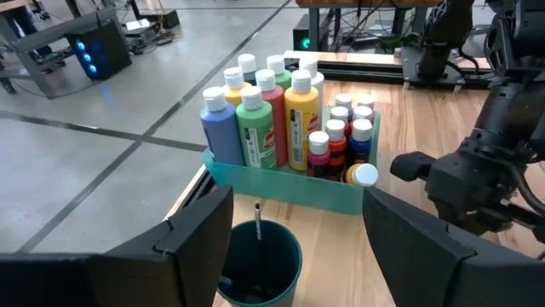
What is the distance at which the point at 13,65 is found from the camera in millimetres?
2707

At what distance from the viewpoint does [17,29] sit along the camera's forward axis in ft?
7.78

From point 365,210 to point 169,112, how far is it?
93.69 inches

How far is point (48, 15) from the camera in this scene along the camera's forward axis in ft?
9.21

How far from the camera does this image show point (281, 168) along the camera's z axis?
1.551 ft

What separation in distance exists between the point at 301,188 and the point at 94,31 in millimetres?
3106

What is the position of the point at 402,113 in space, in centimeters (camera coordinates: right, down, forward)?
(26.6, -8.7, 57.1)

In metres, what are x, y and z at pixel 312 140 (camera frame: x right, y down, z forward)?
(0.051, -0.021, 0.371)

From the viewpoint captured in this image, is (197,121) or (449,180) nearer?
(449,180)

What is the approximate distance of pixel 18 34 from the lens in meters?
2.38

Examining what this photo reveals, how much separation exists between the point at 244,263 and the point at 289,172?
20.5 cm

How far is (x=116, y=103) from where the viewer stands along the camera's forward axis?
2481 millimetres

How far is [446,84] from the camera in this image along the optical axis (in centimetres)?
61.3

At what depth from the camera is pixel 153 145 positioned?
195.3 centimetres

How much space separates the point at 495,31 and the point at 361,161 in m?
0.21

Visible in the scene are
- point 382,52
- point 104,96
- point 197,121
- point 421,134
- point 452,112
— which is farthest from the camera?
point 104,96

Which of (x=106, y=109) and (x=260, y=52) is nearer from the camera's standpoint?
(x=106, y=109)
